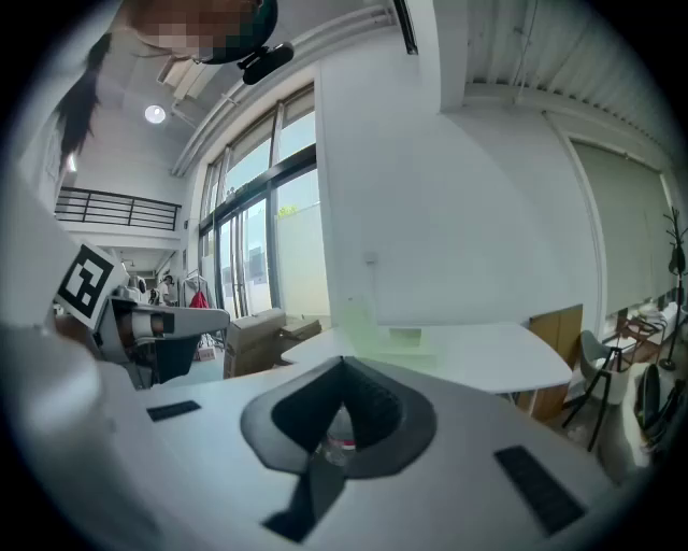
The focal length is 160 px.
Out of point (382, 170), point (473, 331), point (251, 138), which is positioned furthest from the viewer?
point (251, 138)

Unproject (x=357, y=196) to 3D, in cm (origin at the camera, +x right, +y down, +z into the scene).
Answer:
(8.4, -62.8, 119.7)

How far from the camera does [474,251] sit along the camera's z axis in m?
0.88

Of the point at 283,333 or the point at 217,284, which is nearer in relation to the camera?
the point at 283,333

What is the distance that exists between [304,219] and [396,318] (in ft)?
4.84

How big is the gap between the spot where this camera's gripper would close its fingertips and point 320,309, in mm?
1694

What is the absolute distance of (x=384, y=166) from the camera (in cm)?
110.2

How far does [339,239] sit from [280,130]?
2514mm

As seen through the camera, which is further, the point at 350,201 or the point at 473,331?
the point at 350,201

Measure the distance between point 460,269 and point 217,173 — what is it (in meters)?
5.11

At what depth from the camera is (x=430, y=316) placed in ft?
3.27

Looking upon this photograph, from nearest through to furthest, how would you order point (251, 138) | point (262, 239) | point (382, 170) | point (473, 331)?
point (473, 331), point (382, 170), point (262, 239), point (251, 138)

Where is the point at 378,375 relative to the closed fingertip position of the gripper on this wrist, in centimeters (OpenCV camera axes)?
(2.5, 0.2, -2.6)

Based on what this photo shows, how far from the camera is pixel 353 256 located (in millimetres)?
1219

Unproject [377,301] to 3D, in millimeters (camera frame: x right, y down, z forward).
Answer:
(224, 185, 1146)

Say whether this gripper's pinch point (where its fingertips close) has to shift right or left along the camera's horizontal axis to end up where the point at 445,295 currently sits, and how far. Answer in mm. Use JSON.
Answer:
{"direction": "right", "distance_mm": 651}

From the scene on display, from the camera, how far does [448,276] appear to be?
94.8 cm

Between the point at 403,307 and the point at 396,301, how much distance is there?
6.4cm

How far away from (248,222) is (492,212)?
2941 millimetres

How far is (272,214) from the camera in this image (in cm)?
198.1

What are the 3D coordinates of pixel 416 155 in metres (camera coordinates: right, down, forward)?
(0.526, -0.910, 1.000)

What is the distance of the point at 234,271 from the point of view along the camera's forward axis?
2362mm

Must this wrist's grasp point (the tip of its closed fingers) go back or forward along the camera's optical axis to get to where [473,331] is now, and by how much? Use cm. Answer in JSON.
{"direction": "forward", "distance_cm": 60.4}

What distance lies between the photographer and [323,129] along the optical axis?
4.339ft

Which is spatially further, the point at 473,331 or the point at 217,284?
the point at 217,284

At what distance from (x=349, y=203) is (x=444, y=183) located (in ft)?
2.35

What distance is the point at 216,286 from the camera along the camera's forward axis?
2.60 meters
